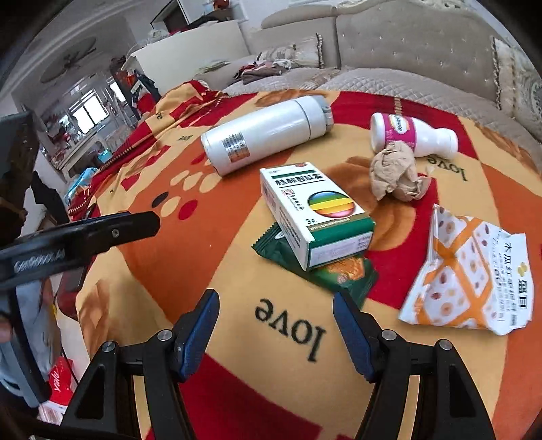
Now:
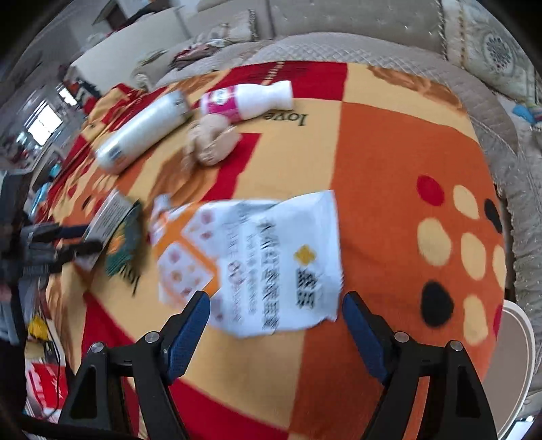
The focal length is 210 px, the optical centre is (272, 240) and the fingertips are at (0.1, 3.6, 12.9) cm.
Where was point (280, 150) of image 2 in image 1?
[461, 203]
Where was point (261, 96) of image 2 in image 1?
[434, 138]
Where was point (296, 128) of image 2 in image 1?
[461, 181]
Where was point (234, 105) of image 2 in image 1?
[414, 139]
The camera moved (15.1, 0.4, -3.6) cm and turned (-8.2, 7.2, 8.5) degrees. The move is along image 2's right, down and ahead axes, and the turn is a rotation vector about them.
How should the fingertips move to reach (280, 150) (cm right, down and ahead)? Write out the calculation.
Match in image 1: (461, 203)
Lens distortion: too large to triangulate
Depth by eye ≈ 18.9 cm
Right of the camera ≈ 0.7 cm
Down from the camera ≈ -8.7 cm
From the fingertips = (right, down, depth) - fingertips = (0.7, -8.7, 18.9) - (0.1, 3.6, 12.9) = (0.6, -12.3, 6.0) cm
If I closed now, would that point be between the fingertips? no
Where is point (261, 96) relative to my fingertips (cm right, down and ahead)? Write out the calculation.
Match in image 1: (434, 138)
Lens distortion: too large to triangulate
Depth by eye ≈ 19.4 cm
Right of the camera ≈ -1.3 cm
Down from the camera ≈ -16.1 cm
From the fingertips = (right, down, depth) - fingertips = (-1.3, -16.1, 19.4) - (0.1, 3.6, 12.9) = (-1.4, -19.7, 6.5) cm
If I closed now, would that point be between the fingertips? no
